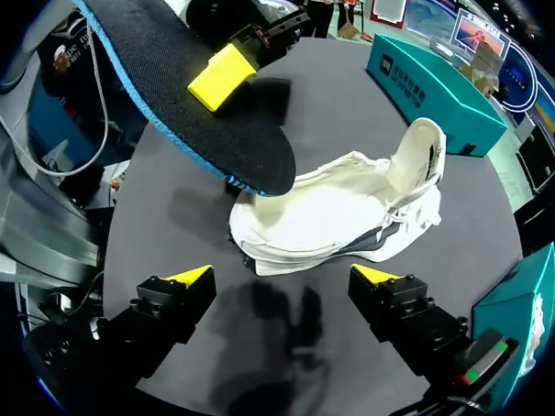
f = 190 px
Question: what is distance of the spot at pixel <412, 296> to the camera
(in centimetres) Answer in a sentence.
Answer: The camera sees the spot at pixel <412, 296> at a depth of 6 centimetres.

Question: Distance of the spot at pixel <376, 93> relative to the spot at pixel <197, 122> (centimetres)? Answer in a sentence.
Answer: The spot at pixel <197, 122> and the spot at pixel <376, 93> sit about 50 centimetres from each other.

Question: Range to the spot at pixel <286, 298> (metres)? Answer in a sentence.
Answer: From where the picture was taken, the spot at pixel <286, 298> is about 0.22 metres away.

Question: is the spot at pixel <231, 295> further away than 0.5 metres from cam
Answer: No.

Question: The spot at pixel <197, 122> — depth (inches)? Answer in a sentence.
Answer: The spot at pixel <197, 122> has a depth from the camera of 3 inches.

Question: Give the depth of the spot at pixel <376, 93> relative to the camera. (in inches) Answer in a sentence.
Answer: Looking through the camera, the spot at pixel <376, 93> is about 16 inches away.

